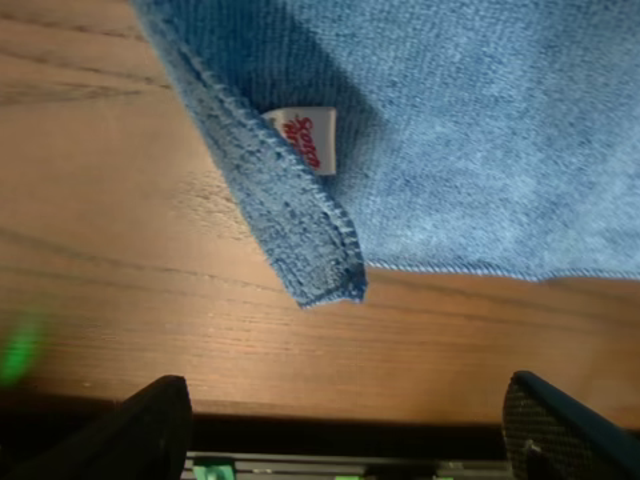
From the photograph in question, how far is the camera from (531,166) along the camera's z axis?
12.7 cm

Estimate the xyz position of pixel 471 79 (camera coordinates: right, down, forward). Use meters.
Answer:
(0.039, -0.041, 0.109)

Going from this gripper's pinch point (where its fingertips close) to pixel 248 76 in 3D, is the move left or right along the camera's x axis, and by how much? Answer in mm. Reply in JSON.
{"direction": "left", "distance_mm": 22}

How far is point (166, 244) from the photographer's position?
0.16 meters

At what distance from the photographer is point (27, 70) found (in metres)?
0.11

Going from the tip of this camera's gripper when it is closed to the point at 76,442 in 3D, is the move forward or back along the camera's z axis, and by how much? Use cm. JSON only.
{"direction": "back", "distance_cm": 2.9}

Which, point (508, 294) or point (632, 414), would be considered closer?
point (508, 294)

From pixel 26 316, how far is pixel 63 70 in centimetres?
12.4

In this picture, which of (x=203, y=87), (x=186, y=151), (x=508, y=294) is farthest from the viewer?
(x=508, y=294)

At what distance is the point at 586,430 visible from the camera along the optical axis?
65mm

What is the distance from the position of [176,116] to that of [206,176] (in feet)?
0.07

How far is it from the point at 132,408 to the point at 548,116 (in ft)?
0.40

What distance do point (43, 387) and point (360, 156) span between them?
0.22 meters

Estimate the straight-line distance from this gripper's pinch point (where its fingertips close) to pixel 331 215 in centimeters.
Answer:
4.2

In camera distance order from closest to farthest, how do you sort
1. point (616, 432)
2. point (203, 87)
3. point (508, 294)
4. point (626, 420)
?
1. point (616, 432)
2. point (203, 87)
3. point (508, 294)
4. point (626, 420)

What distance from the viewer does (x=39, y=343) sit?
0.20 meters

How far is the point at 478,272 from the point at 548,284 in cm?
3.5

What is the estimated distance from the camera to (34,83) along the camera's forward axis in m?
0.12

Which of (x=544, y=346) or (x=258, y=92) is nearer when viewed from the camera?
(x=258, y=92)

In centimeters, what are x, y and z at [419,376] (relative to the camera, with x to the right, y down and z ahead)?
(5.1, 7.0, 22.0)

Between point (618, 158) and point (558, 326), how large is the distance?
91mm

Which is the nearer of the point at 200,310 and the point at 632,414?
the point at 200,310

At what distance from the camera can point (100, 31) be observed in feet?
0.35

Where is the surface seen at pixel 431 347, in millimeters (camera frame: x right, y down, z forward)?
(52, 50, 201)

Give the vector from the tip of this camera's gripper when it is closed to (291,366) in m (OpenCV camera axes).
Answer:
(-0.017, 0.028, 0.120)

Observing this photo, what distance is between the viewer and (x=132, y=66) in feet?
0.37

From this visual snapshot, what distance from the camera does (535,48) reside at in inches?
4.08
